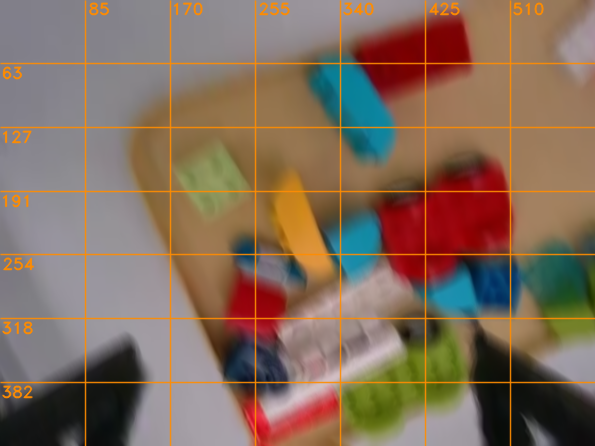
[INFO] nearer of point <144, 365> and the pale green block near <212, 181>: The pale green block near <212, 181>
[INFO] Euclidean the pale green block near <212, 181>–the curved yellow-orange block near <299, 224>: 5.7 centimetres
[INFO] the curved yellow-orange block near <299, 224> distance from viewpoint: 21.2 centimetres
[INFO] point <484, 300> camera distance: 25.4 centimetres
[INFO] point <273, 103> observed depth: 22.7 centimetres
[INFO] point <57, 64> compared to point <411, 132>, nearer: Point <57, 64>
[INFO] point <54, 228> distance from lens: 21.9 centimetres
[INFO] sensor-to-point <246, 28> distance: 21.9 centimetres
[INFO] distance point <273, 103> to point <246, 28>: 4.7 centimetres
